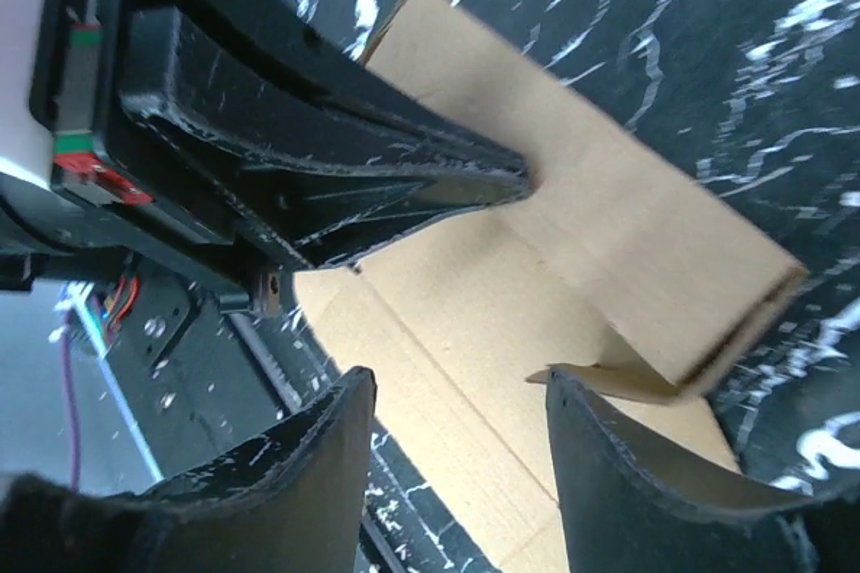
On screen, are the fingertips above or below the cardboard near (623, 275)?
below

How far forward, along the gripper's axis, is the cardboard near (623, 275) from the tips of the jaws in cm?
4.3

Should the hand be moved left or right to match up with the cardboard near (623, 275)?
right

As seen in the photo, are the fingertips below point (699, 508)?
no

